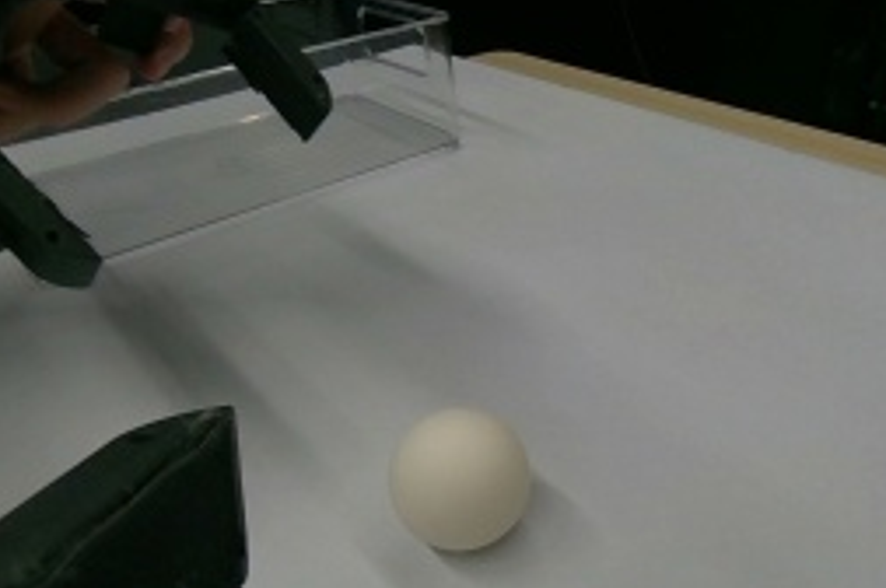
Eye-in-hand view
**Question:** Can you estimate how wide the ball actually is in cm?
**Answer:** roughly 3.9 cm

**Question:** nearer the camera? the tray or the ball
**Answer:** the ball

